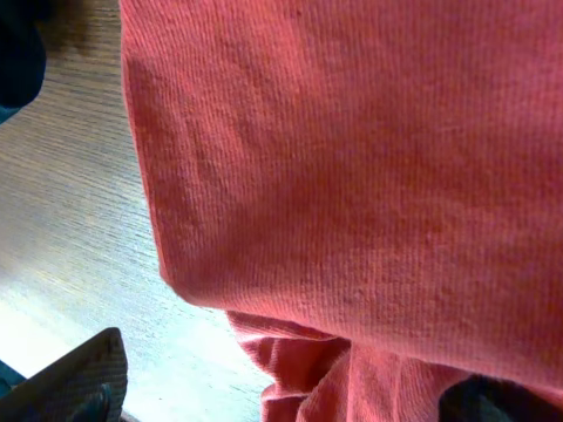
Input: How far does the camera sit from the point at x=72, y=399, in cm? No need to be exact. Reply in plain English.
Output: The distance from the camera to the point at x=72, y=399 is 7 cm.
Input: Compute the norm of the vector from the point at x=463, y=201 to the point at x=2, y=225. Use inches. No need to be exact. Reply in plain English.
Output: The direct distance between the point at x=463, y=201 and the point at x=2, y=225 works out to 9 in.
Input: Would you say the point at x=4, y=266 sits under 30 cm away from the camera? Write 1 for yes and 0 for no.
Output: 1
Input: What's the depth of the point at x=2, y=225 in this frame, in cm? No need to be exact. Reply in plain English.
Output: The range from the camera to the point at x=2, y=225 is 20 cm.
